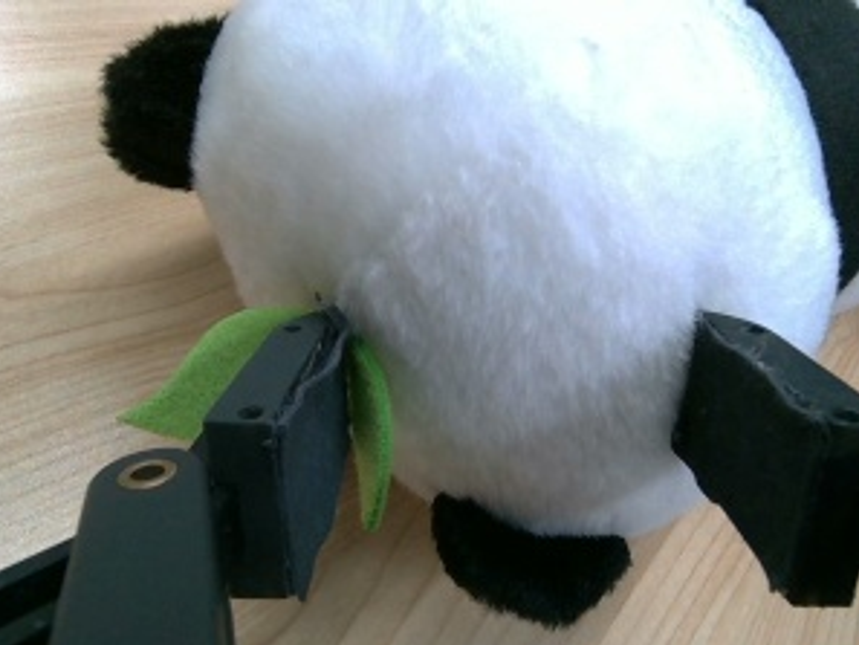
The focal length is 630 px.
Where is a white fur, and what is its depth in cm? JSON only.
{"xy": [516, 172], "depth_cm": 9.2}
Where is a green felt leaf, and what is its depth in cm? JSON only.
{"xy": [169, 415], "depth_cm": 11.0}
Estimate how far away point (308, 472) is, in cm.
7.7
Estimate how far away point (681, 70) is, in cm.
10.3
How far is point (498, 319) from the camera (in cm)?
10.2
